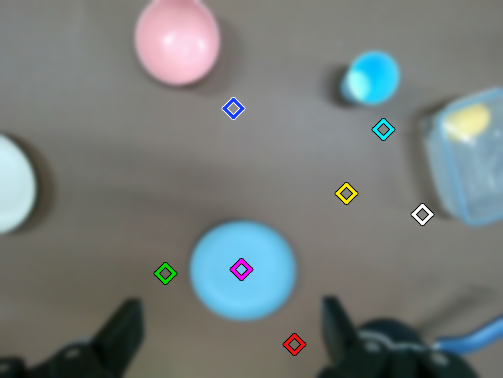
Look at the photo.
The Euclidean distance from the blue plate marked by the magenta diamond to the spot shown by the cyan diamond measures 377 mm.
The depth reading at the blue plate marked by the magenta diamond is 603 mm.
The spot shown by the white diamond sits 579 mm from the camera.
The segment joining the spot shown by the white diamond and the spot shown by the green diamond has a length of 516 mm.
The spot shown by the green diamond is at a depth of 611 mm.
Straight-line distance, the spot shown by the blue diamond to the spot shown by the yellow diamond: 263 mm.
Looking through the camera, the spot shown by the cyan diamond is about 555 mm away.
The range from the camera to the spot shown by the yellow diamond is 576 mm.
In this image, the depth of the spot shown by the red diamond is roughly 631 mm.
